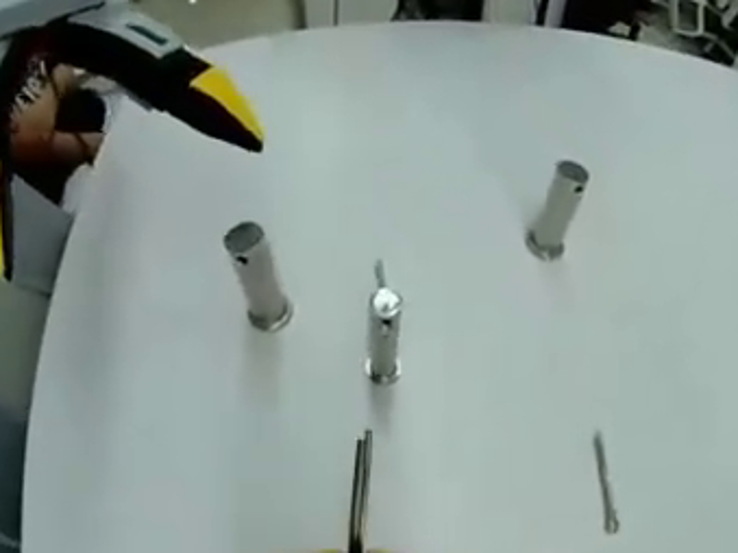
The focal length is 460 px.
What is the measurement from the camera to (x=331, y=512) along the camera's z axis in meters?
0.19

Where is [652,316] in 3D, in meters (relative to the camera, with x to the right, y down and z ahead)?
(0.182, 0.018, 0.258)

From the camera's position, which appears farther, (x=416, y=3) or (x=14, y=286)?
(x=416, y=3)

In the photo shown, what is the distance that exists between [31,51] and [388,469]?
10.91 inches

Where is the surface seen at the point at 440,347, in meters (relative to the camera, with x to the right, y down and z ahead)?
(0.039, 0.037, 0.245)

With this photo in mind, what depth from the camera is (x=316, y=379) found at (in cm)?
23.3

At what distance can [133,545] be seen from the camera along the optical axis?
176 mm

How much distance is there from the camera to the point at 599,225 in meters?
0.30

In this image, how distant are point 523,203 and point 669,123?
0.26 metres

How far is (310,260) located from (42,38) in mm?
205

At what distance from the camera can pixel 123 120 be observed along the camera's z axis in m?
0.40

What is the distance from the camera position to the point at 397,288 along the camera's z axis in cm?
26.8

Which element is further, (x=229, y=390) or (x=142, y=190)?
(x=142, y=190)

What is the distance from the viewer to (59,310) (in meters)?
0.26

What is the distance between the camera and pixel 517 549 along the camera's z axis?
17.9cm

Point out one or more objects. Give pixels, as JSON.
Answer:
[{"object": "cotter pin", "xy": [358, 473]}]

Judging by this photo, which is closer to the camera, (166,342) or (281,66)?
(166,342)

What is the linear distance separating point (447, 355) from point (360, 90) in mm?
273
